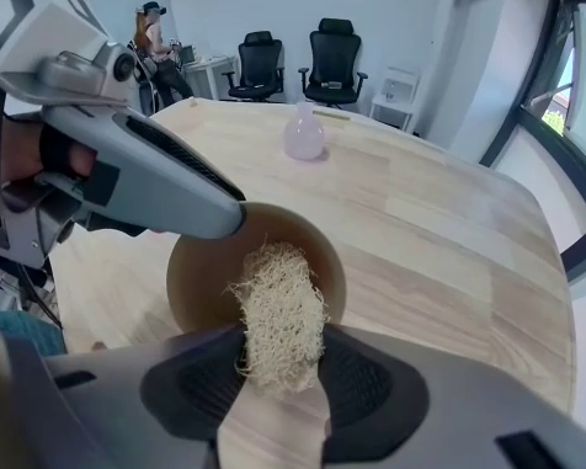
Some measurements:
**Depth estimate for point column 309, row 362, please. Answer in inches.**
3.2

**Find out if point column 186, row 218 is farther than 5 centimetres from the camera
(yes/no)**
yes

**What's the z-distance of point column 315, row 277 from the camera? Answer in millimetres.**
116

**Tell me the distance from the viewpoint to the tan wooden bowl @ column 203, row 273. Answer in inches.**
4.6

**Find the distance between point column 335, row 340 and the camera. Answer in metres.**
0.079

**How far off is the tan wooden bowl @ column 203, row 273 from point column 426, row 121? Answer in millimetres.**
2374

